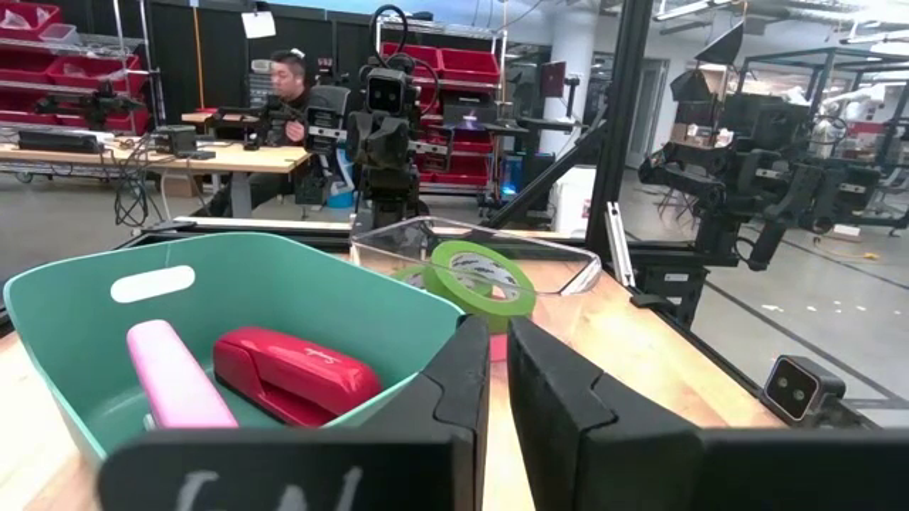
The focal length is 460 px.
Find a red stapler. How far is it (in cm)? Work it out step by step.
Position in the image: (304, 382)
Edge pixels: (278, 418), (307, 341)
Span in the image = √((307 - 278)² + (418 - 341)²) = 82 px
True span ≈ 6.2 cm
Distance from the camera = focal length · true span / span in the image = 460 · 6.2 / 82 = 34.8 cm
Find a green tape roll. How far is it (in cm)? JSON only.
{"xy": [462, 256], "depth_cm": 51.2}
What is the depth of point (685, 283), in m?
0.83
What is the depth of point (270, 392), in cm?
35.4
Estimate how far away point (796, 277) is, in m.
3.51
